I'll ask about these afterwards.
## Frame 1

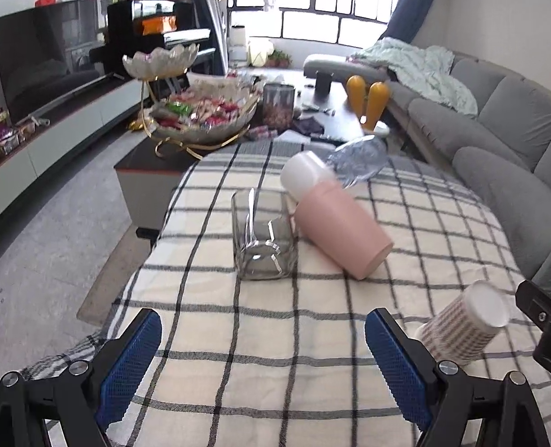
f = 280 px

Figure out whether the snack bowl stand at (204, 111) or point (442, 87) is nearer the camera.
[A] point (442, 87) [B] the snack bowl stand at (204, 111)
B
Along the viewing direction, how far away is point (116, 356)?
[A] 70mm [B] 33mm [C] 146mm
A
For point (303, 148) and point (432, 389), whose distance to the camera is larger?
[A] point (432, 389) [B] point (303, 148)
B
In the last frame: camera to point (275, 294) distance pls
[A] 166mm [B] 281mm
B
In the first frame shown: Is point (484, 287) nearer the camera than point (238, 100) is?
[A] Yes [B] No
A
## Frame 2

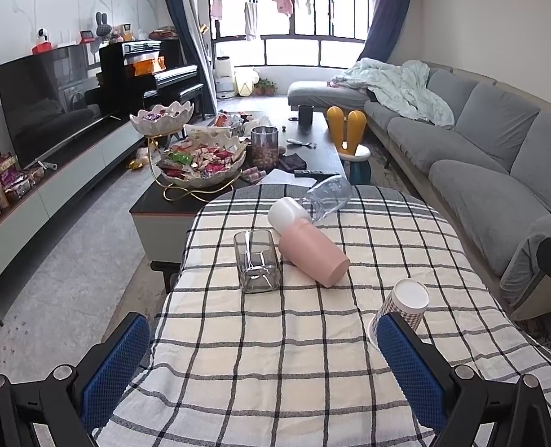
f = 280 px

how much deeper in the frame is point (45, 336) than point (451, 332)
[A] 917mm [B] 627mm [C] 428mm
C
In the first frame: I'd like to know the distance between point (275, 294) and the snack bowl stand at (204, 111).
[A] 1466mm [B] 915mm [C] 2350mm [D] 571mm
D
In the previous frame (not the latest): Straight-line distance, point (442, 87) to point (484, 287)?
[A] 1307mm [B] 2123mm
B
